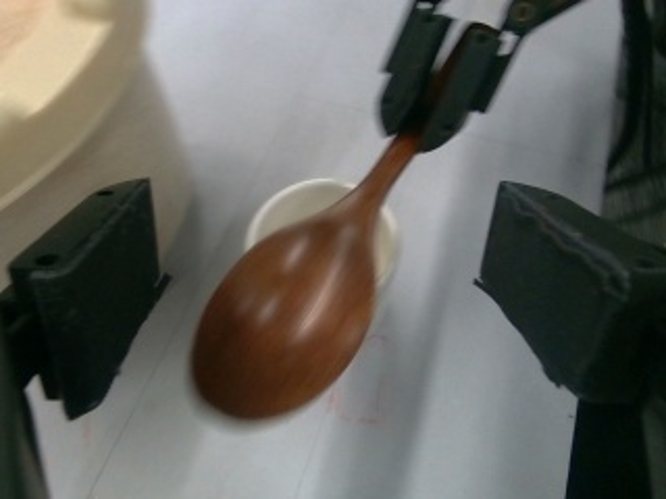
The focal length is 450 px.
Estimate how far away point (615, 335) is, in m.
0.071
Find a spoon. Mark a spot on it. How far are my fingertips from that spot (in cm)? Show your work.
Where the fingertips would meet: at (311, 230), depth ≈ 10.8 cm
Spoon: at (290, 308), depth ≈ 10.8 cm
Ahead = object depth - fingertip depth = 10.8 - 10.8 = 0.0 cm
Right of the fingertips ≈ -0.5 cm
Down from the fingertips ≈ 1.9 cm
Straight-line distance = √(ahead² + right² + down²) = √(0.0² + (-0.5)² + 1.9²) = 2.0 cm
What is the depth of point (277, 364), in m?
0.106
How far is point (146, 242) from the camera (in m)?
0.100
